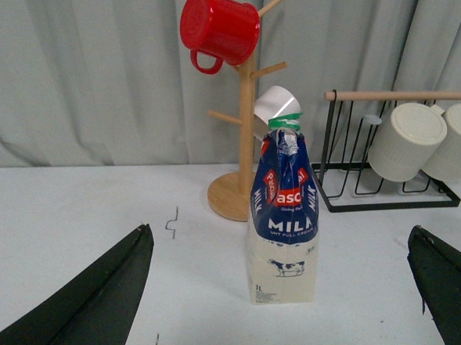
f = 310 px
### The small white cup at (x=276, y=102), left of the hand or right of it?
right

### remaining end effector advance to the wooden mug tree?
roughly 344 mm

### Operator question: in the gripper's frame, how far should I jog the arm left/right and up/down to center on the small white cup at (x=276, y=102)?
right by 37 mm; down by 87 mm

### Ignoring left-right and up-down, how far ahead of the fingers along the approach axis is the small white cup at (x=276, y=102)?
roughly 370 mm

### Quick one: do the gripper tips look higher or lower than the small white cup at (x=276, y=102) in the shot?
lower

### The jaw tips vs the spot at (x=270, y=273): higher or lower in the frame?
higher

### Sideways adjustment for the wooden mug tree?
left by 39 mm

